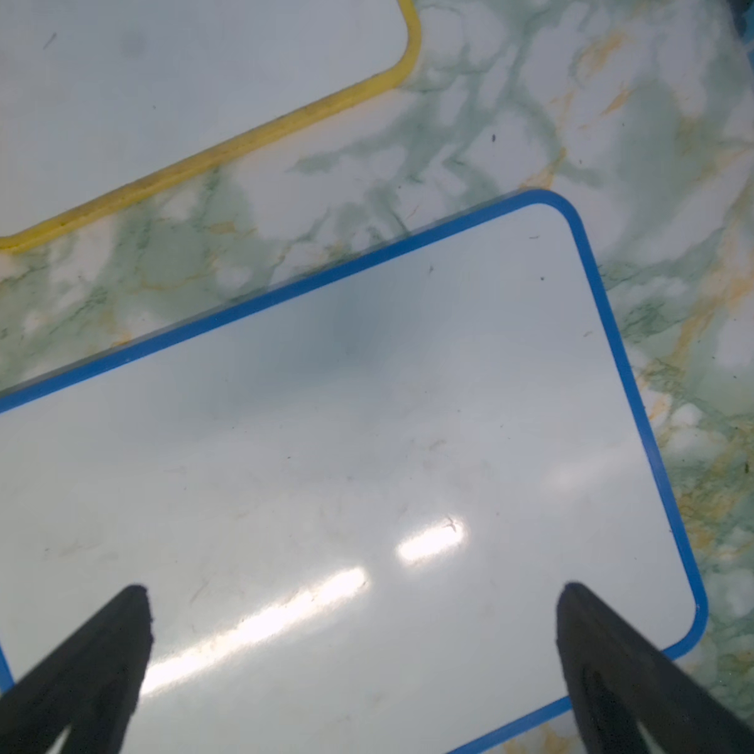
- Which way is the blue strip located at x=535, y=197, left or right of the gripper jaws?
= right
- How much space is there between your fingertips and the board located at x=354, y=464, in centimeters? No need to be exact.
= 10
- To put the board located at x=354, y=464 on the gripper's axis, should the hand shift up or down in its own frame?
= down
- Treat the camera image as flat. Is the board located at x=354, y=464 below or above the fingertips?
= above
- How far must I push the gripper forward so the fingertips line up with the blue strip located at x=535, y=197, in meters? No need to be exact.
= 0.15
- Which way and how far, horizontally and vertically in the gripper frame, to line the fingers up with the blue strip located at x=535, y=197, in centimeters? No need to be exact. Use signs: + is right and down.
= (9, -7)
